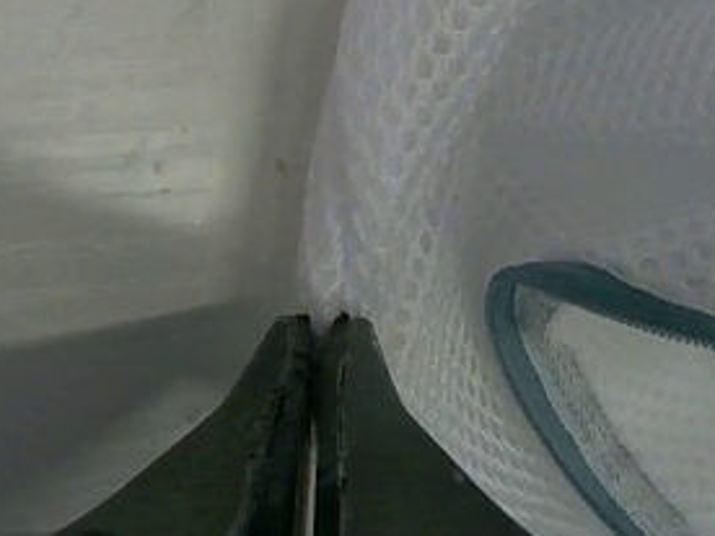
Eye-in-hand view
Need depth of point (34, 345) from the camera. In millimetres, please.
138 mm
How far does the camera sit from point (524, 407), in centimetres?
14.8 cm
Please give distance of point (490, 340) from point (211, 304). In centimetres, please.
4.2 cm
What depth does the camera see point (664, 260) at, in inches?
4.9 in
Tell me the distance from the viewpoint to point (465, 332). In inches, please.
5.8 in
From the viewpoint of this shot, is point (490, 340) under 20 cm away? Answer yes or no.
yes
